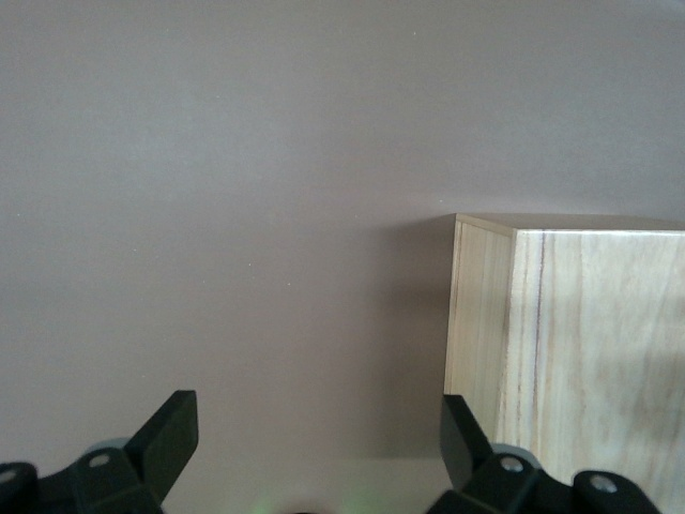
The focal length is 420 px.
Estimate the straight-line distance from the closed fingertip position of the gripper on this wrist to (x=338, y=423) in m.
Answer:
0.552

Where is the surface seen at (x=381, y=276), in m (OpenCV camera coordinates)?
(0.054, 0.023, 0.634)

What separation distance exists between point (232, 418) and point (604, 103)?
0.742 m

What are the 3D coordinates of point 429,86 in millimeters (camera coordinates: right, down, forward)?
(119, -248, 585)

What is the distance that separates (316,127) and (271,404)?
0.435 metres

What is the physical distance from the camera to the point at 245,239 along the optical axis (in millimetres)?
619

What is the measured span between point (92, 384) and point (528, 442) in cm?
63.7

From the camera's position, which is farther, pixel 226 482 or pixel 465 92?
pixel 226 482

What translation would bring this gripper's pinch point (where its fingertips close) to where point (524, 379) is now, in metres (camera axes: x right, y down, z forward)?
(0.203, 0.065, 0.279)

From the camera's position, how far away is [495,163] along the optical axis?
1.993ft

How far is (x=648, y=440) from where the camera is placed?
462 millimetres

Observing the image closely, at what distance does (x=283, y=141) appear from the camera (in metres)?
0.594

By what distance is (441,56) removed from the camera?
57.8 cm

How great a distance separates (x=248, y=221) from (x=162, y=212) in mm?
127

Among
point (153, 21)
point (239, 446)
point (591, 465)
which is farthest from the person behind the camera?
point (239, 446)

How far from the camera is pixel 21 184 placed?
23.41 inches

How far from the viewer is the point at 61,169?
59.2 cm

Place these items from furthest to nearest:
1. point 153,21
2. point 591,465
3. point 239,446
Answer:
point 239,446 > point 153,21 > point 591,465

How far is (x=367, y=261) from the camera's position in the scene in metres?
0.630

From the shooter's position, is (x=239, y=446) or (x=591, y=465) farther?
(x=239, y=446)

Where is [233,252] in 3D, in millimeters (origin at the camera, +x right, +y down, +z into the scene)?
(-168, -14, 621)

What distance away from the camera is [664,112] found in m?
0.602

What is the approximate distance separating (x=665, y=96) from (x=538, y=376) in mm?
470

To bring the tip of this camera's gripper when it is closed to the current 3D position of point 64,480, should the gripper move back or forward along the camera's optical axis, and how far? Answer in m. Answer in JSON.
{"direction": "back", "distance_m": 0.062}

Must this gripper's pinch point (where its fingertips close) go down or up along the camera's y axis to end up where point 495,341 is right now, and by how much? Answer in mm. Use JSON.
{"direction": "down", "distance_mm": 27}

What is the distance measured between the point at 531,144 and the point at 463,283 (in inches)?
8.98
